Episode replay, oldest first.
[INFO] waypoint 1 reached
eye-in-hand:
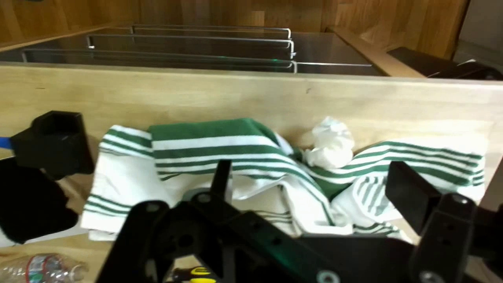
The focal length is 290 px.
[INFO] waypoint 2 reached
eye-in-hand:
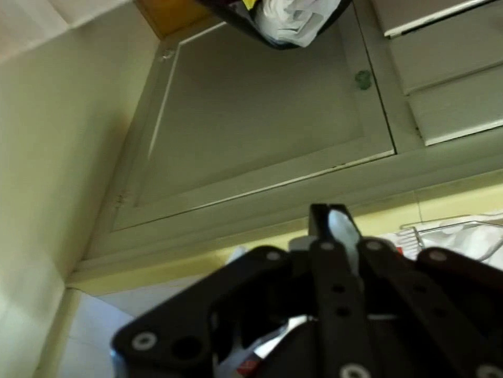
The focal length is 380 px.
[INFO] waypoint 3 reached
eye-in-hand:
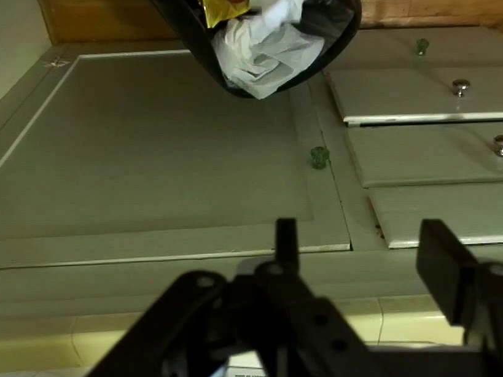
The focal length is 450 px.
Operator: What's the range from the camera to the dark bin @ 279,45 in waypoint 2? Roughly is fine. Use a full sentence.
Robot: Measured from the camera, the dark bin @ 279,45 in waypoint 2 is 68 centimeters away.
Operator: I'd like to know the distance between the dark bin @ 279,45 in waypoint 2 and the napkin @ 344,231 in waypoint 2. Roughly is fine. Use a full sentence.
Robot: The 3D distance between the dark bin @ 279,45 in waypoint 2 and the napkin @ 344,231 in waypoint 2 comes to 61 centimeters.
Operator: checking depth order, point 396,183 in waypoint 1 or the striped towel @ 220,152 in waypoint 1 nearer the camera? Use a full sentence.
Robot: Of point 396,183 in waypoint 1 and the striped towel @ 220,152 in waypoint 1, the camera is closer to point 396,183 in waypoint 1.
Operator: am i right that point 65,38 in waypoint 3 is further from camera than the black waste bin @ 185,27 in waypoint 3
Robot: yes
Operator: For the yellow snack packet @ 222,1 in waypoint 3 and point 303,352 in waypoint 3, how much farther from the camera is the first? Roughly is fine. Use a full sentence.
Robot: From the camera, the yellow snack packet @ 222,1 in waypoint 3 is more distant than point 303,352 in waypoint 3 by 47 centimeters.
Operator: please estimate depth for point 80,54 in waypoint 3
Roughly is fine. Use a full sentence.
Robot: The camera sees point 80,54 in waypoint 3 at a depth of 104 centimeters.
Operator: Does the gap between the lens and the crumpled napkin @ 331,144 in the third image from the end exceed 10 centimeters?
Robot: yes
